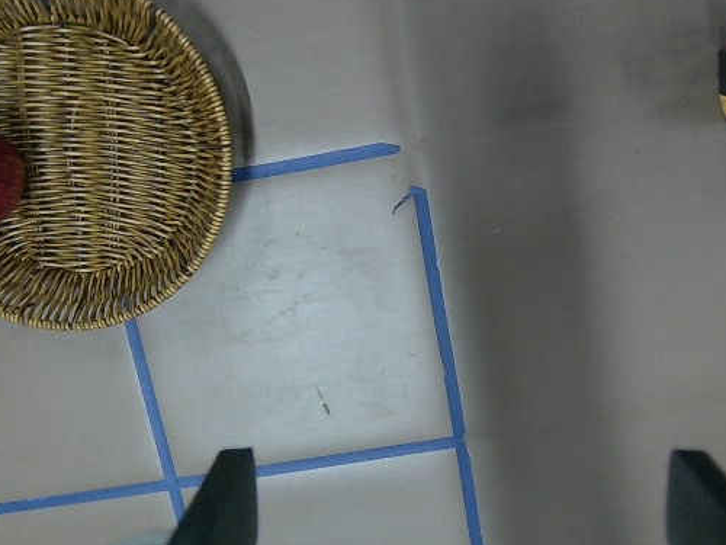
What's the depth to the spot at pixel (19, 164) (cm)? around 47.9 cm
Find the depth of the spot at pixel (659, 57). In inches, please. around 18.1 in
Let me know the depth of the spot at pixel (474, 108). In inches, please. around 18.8 in
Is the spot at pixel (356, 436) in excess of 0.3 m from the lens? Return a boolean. true
